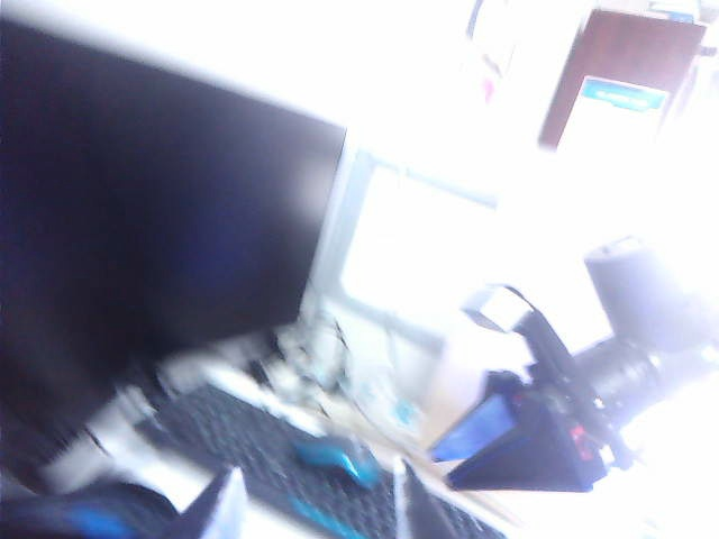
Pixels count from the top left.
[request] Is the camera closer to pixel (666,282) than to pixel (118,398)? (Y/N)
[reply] Y
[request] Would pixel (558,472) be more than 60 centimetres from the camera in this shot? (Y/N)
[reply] N
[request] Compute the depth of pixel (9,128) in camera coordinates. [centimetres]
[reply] 35.6
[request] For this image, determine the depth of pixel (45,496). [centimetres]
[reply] 41.9
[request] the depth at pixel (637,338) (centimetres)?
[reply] 35.2
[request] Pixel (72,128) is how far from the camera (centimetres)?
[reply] 39.1
